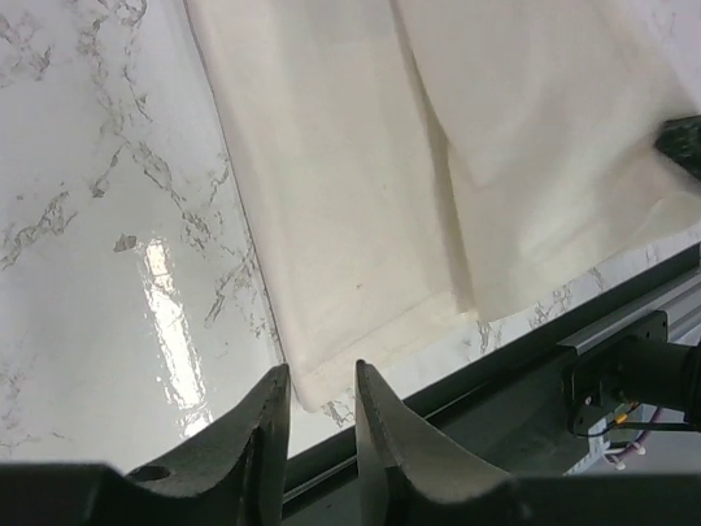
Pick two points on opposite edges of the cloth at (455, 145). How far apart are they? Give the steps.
Physical size ≈ 20.7 cm
Edge pixels: (244, 206), (678, 83)
Size in pixels = sqrt((678 - 244)^2 + (206 - 83)^2) = 451 px
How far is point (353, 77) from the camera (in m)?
0.295
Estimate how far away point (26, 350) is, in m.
0.212
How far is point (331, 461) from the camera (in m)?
0.315
